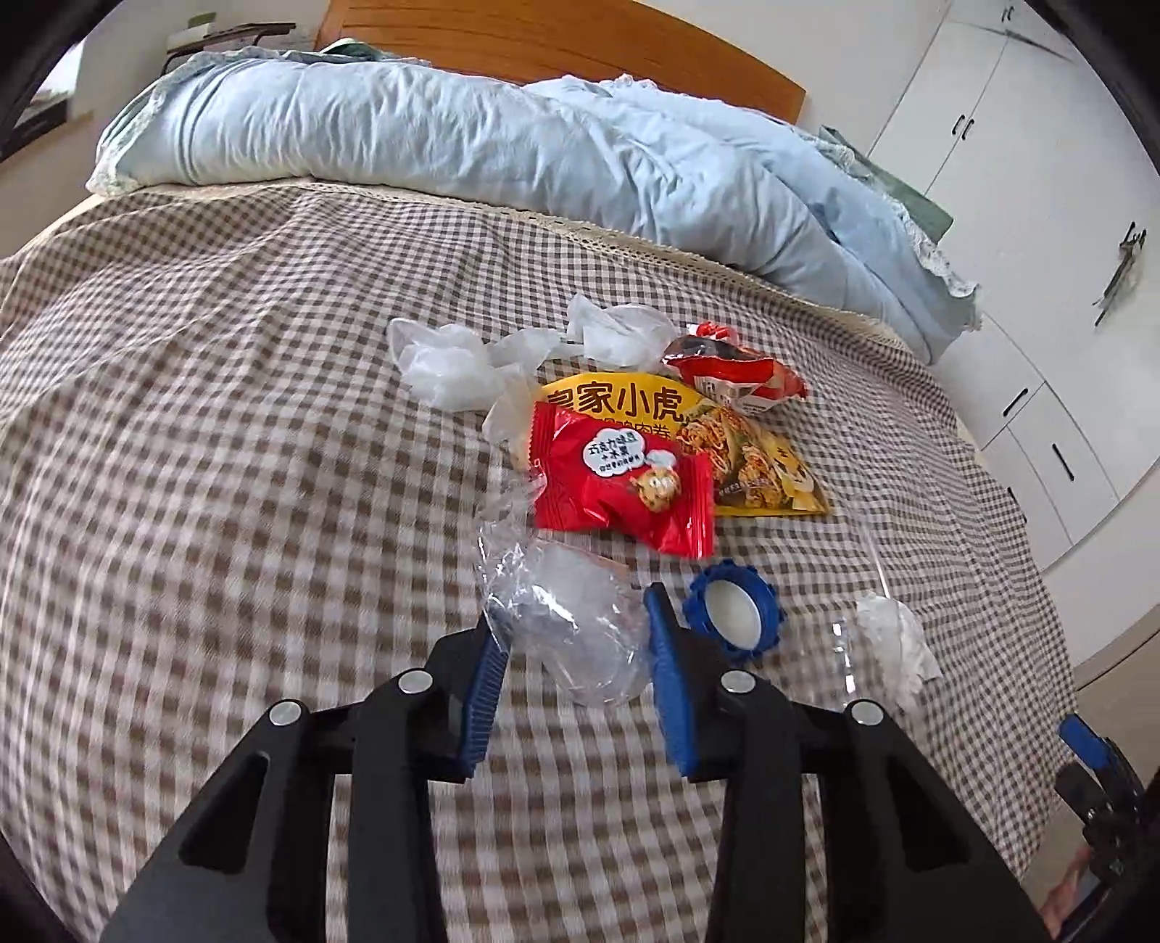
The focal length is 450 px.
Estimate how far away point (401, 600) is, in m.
0.149
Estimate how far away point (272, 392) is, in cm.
17.2
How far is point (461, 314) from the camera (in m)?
0.282
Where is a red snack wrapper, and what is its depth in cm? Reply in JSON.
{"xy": [614, 476], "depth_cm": 19.9}
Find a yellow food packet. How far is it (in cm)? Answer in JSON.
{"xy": [759, 473], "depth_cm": 25.9}
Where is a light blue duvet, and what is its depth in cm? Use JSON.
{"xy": [718, 181], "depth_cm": 37.6}
